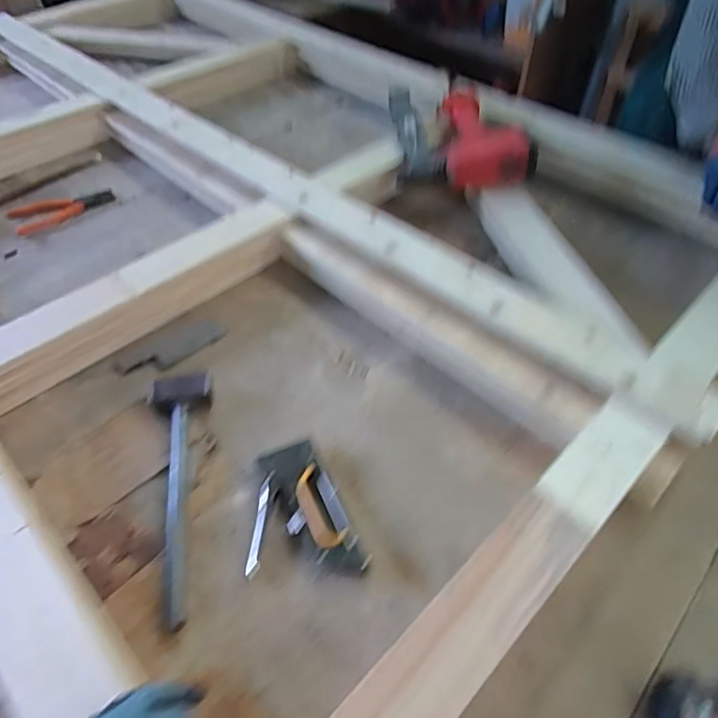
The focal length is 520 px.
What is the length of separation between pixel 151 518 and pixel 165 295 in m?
0.32

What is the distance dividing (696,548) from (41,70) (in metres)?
1.67

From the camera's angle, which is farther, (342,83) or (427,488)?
(342,83)

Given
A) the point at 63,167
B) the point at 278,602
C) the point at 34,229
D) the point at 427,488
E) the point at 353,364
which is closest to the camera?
the point at 278,602

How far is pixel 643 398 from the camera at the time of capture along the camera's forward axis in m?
0.60

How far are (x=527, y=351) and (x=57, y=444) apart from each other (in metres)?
0.62

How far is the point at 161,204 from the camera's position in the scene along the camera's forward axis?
3.306 ft

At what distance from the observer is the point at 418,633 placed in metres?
0.45

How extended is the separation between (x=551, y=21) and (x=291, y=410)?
66.14 inches

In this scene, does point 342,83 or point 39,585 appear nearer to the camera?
point 39,585

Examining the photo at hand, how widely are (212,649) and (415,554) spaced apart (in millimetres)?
227

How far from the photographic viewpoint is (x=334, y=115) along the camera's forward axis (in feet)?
4.13

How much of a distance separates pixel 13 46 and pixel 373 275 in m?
1.27

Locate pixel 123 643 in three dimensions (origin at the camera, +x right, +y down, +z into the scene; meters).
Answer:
(-0.229, 0.276, 0.508)

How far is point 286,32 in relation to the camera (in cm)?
143.2

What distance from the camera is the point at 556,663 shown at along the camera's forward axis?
0.49m

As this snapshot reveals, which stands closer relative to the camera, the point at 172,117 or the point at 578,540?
the point at 578,540

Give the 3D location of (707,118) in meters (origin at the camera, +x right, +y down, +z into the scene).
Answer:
(0.579, -0.400, 0.868)

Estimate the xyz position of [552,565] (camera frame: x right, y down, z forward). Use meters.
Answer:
(0.181, 0.193, 0.488)

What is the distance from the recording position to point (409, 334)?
757 mm

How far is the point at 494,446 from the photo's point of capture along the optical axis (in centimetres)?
64.7

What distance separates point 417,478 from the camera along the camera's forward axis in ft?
2.09

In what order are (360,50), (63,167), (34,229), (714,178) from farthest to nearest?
(360,50)
(63,167)
(34,229)
(714,178)
